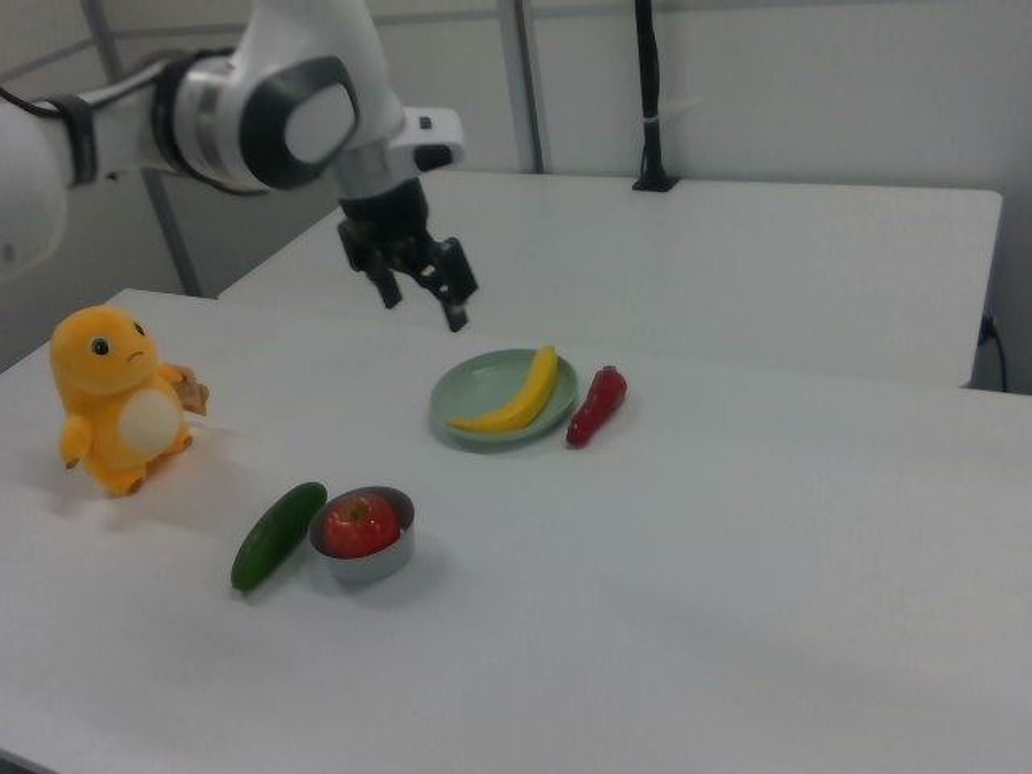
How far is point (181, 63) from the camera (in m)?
0.76
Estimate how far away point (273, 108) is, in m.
0.70
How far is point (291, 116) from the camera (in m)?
0.71
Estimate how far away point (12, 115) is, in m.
0.57
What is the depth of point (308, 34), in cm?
73.2
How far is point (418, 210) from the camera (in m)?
0.88
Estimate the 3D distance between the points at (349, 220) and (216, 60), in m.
0.18
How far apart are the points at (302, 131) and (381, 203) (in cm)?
13.9
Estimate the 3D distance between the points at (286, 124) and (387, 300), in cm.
30.8
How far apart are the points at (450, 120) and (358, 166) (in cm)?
9.4
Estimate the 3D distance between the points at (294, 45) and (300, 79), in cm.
2.9
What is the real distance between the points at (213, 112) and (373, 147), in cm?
14.0
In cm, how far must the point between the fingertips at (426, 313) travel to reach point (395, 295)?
4.3
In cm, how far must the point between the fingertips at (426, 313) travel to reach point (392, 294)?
4.4
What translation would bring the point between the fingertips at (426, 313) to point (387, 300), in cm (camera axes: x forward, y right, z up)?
1.2, -4.1, 1.4
